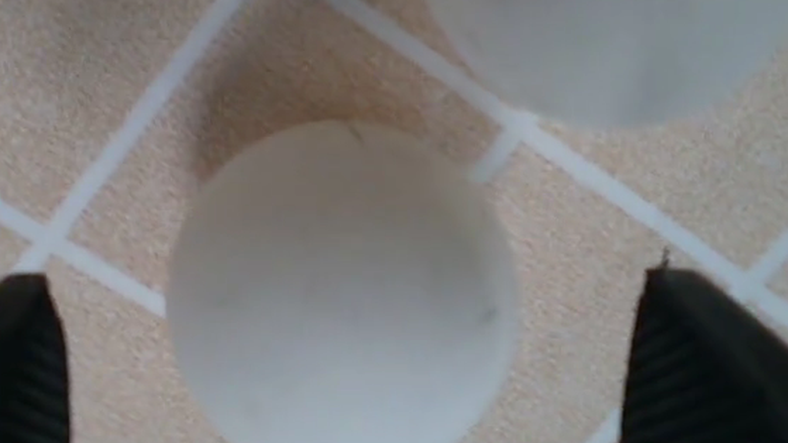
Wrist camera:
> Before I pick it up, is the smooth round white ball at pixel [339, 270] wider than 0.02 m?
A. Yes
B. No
A
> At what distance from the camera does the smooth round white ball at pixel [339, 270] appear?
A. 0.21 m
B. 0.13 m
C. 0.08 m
B
